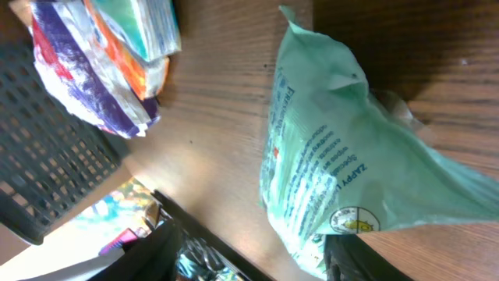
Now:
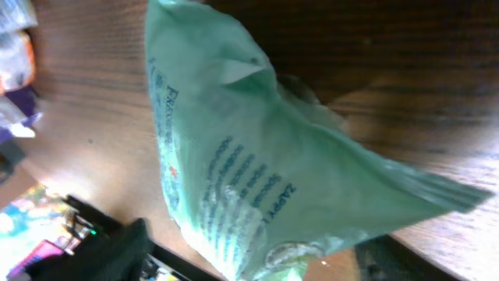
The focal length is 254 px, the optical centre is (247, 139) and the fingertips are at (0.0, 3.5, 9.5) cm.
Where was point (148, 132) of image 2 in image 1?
[246, 135]
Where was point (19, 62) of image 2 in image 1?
[158, 78]
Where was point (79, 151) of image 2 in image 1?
[179, 150]
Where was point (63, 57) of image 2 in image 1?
[189, 73]
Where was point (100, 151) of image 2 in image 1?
[197, 151]
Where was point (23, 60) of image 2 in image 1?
[161, 76]
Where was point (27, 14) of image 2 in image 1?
[176, 43]
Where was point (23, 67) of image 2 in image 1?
[159, 81]
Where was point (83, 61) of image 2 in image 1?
[205, 76]
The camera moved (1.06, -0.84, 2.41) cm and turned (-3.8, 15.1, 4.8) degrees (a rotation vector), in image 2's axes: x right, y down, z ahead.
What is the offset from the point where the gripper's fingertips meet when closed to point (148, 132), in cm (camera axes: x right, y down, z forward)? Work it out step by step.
Match in image 1: (246, 135)
Lens distortion: small
With the camera's turn undone = (246, 135) rotated by (3.8, -15.1, -4.8) degrees = (176, 121)
Shift in x = 176 - 148 = 28 px
Pixels from centre = 176 - 247 = -71 px
Depth = (focal length × move right - pixels from centre × move ahead) / shift = (254 × 1.06 - (-71) × 2.41) / 28 = (269.24 - (-171.11)) / 28 = 440.35 / 28 = 15.7 cm
Right of the camera = (x - centre x) × depth / focal length = (148 - 247) × 15.7 / 254 = -6.1 cm
Down from the camera = (y - centre y) × depth / focal length = (132 - 139) × 15.7 / 254 = -0.4 cm
From the fingertips = (right, down, depth) - fingertips = (-6.1, -0.4, 15.7) - (0.0, 3.5, 9.5) = (-6.1, -3.9, 6.2) cm
Between the fingers? no
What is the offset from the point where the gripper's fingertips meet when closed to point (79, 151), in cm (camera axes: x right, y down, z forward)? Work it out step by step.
Match in image 1: (179, 150)
Lens distortion: small
With the camera's turn undone = (179, 150) rotated by (3.8, -15.1, -4.8) degrees = (101, 143)
Shift in x = 101 - 79 = 22 px
Pixels from centre = 101 - 247 = -146 px
Depth = (focal length × move right - pixels from centre × move ahead) / shift = (254 × 1.06 - (-146) × 2.41) / 22 = (269.24 - (-351.86)) / 22 = 621.1 / 22 = 28.2 cm
Right of the camera ≈ -18.8 cm
Down from the camera ≈ 1.3 cm
From the fingertips = (right, down, depth) - fingertips = (-18.8, 1.3, 28.2) - (0.0, 3.5, 9.5) = (-18.8, -2.2, 18.7) cm
Between the fingers? no
